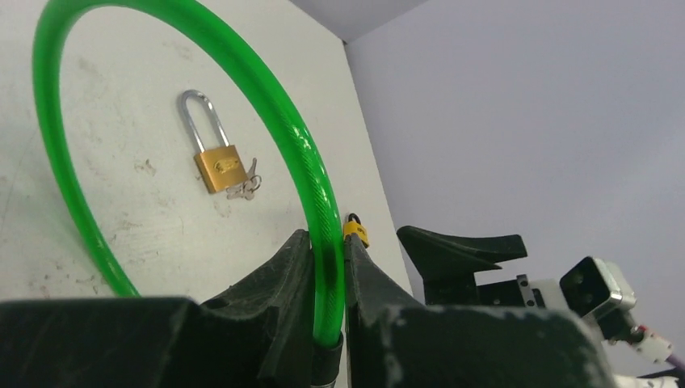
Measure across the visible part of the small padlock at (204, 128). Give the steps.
Actual size ≈ 11.6 cm
Endpoints: (188, 90), (229, 187)
Size in the image = √((229 - 188)² + (187 - 90)²) = 105 px
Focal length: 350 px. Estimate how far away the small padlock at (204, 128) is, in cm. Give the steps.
Distance from the camera = focal length · actual size / size in the image = 350 · 11.6 / 105 = 38.7 cm
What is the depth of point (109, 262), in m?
0.262
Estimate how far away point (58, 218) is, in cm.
25.3
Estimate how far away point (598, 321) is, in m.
0.266
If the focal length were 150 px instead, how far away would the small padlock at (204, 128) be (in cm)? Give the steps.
Distance from the camera = focal length · actual size / size in the image = 150 · 11.6 / 105 = 16.6 cm
